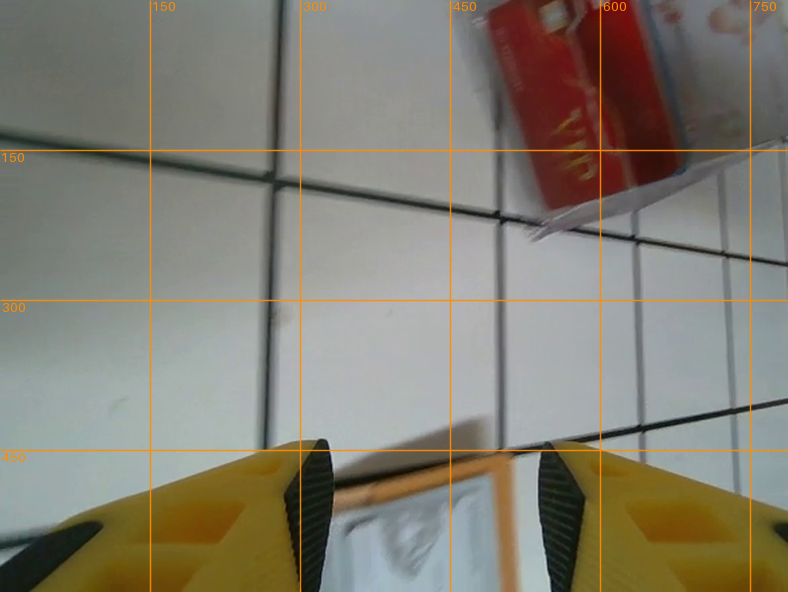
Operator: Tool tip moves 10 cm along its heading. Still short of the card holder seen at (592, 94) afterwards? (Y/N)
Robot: Y
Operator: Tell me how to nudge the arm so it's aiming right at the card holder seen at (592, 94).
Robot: 6 cm right and 4 cm up should do it.
